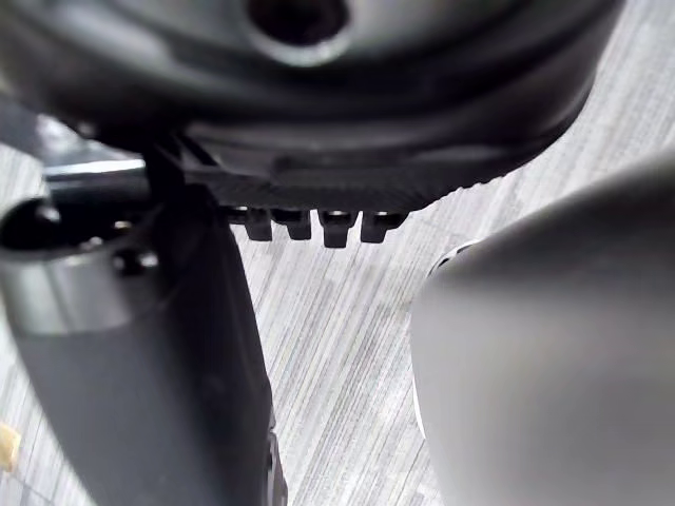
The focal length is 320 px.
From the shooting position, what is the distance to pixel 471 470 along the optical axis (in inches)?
4.95

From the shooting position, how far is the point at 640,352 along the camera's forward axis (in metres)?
0.092

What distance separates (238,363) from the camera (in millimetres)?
60

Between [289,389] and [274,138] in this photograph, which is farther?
[289,389]

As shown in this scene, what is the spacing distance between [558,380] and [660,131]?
68.6 cm

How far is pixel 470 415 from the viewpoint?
0.093 metres

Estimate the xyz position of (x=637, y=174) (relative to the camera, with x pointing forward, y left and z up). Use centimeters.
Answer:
(10.1, -9.4, 2.7)

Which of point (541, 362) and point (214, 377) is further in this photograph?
point (541, 362)

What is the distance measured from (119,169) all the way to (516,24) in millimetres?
56

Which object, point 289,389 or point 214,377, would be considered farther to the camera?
point 289,389

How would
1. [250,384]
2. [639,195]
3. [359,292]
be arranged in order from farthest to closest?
[359,292] > [639,195] > [250,384]

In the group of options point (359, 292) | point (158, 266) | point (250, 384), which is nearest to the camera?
point (158, 266)

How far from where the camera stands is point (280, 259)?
72.4 cm

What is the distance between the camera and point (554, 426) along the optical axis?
0.075 meters

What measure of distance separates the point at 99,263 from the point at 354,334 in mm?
670

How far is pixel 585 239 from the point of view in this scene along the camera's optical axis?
82 millimetres

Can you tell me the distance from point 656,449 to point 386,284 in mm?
577

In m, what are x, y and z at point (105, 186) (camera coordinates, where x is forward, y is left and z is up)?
(0.045, 0.033, 0.010)

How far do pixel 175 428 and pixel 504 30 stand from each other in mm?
74

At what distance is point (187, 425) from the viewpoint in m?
0.051

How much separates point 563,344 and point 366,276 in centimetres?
59.4

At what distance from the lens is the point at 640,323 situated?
7.6 cm

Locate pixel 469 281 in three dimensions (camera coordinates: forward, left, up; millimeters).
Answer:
(102, -41, -8)
